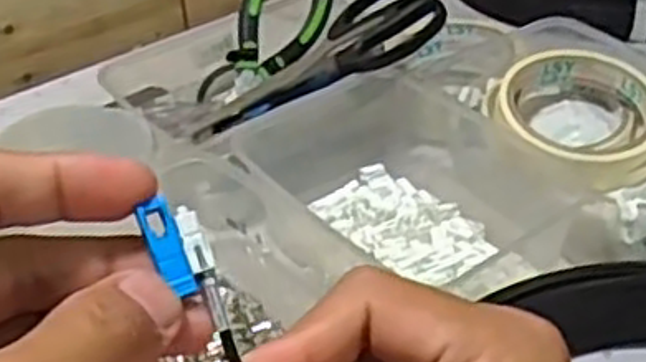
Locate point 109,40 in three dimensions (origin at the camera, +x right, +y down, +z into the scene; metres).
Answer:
(-0.190, -0.125, 0.940)

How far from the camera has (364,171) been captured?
2.048ft

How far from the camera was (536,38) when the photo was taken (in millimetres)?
671

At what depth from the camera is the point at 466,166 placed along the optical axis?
623 millimetres

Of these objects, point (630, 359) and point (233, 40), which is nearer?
point (630, 359)

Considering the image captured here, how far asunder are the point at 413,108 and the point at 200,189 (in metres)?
0.145

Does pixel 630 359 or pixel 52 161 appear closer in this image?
pixel 52 161

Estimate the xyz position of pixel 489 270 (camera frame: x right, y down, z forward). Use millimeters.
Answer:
(87, 47, 537)

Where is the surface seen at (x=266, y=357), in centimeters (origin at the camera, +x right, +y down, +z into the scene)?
(-1.4, 4.4, 25.8)

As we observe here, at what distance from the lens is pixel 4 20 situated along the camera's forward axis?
0.862 metres

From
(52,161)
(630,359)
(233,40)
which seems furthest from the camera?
(233,40)

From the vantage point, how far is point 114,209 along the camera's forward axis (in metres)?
0.254

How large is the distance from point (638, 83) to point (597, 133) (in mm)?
36

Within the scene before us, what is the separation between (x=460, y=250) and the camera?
56.1 centimetres

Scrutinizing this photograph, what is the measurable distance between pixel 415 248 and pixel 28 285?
337 millimetres

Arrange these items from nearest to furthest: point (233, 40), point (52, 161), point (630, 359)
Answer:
point (52, 161)
point (630, 359)
point (233, 40)

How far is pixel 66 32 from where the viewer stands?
0.911 meters

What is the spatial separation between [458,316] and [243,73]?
1.401 feet

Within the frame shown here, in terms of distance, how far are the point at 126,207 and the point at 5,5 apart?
0.656 meters

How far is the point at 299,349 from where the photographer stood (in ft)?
0.840

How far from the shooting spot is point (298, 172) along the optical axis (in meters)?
0.618

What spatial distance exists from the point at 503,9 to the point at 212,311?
1.956 ft
